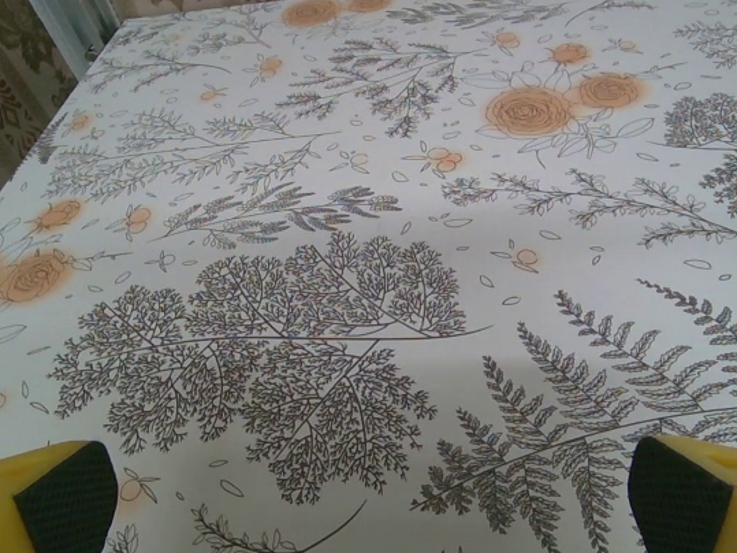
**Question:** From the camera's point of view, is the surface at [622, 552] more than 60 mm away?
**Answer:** yes

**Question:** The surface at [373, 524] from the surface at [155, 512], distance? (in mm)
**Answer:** 67 mm

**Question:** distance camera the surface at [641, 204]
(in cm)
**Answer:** 21.2 cm

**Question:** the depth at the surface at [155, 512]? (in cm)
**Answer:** 16.1 cm

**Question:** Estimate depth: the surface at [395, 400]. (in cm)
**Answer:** 17.4 cm

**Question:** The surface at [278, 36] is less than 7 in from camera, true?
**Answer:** no

